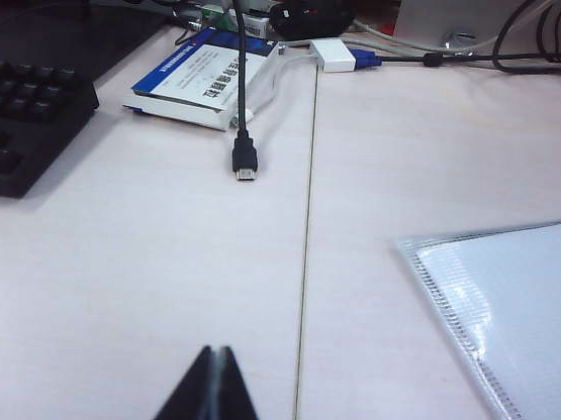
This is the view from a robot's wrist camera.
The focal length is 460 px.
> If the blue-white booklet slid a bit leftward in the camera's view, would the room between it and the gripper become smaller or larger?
larger
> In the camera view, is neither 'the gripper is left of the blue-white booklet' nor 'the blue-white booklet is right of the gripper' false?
no
